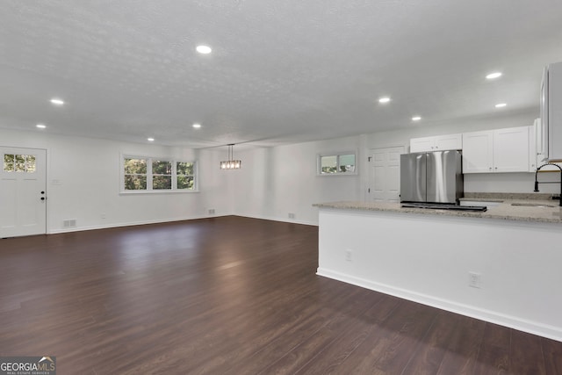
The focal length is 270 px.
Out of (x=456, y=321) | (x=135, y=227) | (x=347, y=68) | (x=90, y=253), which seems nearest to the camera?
(x=456, y=321)

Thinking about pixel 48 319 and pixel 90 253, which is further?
pixel 90 253

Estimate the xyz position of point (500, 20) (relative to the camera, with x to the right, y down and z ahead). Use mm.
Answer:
(1651, -1257, 2057)

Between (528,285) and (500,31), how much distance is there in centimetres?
213

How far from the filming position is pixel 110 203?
7.57 metres

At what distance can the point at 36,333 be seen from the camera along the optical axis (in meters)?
2.23

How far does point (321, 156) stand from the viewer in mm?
7992

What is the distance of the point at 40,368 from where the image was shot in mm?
1844

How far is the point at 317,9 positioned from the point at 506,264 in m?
2.66

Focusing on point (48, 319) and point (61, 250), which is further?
point (61, 250)

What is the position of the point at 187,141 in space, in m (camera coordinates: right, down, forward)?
(-2.69, -1.31, 7.84)

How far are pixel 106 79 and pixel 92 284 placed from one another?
2452mm

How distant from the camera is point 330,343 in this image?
2.10 metres

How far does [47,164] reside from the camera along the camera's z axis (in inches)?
259

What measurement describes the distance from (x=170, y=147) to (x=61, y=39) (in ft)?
22.3

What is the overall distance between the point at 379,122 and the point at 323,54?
3277 millimetres

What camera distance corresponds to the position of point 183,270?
153 inches

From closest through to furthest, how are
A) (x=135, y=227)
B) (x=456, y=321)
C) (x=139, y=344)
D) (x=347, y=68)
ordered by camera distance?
(x=139, y=344), (x=456, y=321), (x=347, y=68), (x=135, y=227)

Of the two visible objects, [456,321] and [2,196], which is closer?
[456,321]

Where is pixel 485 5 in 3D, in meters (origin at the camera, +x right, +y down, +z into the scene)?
(1.41, -1.26, 1.89)

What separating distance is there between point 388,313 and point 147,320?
2.23 m

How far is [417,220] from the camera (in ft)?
9.60

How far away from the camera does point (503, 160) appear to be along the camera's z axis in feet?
15.0
